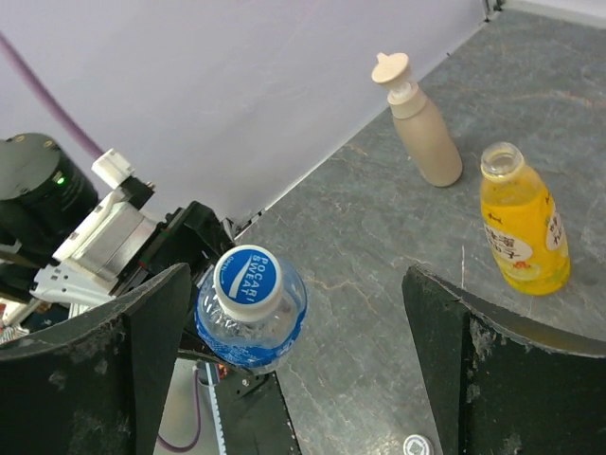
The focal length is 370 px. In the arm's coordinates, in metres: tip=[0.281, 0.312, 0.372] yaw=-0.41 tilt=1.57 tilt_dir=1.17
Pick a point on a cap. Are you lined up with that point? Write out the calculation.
Cap: pixel (247, 277)
Spot straight below the gripper: (487, 425)
Gap right in the picture ≈ -0.024 m
Gap up in the picture ≈ 0.004 m
Picture right, in the arm's axes = (cos(yaw), sin(yaw)) = (cos(-0.41), sin(-0.41)) = (0.917, -0.399)
Picture up, in the arm's axes = (-sin(yaw), cos(yaw)) = (0.399, 0.917)
Move = gap right * picture right + gap up * picture up = -0.024 * (0.917, -0.399) + 0.004 * (0.399, 0.917) = (-0.020, 0.013) m
New position = tip + move = (0.281, 0.312) + (-0.020, 0.013) = (0.261, 0.325) m
Distance to move = sqrt((-0.020)^2 + 0.013^2) = 0.024 m
Lined up (within 0.02 m)? 0.024 >= 0.02, so no
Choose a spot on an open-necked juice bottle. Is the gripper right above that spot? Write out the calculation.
Open-necked juice bottle: pixel (523, 222)
Spot straight below the gripper: (487, 425)
Gap right in the picture ≈ 0.099 m
Gap up in the picture ≈ 0.121 m
Picture right, in the arm's axes = (cos(yaw), sin(yaw)) = (cos(-0.41), sin(-0.41)) = (0.917, -0.399)
Picture up, in the arm's axes = (-sin(yaw), cos(yaw)) = (0.399, 0.917)
Move = gap right * picture right + gap up * picture up = 0.099 * (0.917, -0.399) + 0.121 * (0.399, 0.917) = (0.139, 0.071) m
New position = tip + move = (0.281, 0.312) + (0.139, 0.071) = (0.420, 0.383) m
Distance to move = sqrt(0.139^2 + 0.071^2) = 0.156 m
Lined up (within 0.02 m)? 0.156 >= 0.02, so no
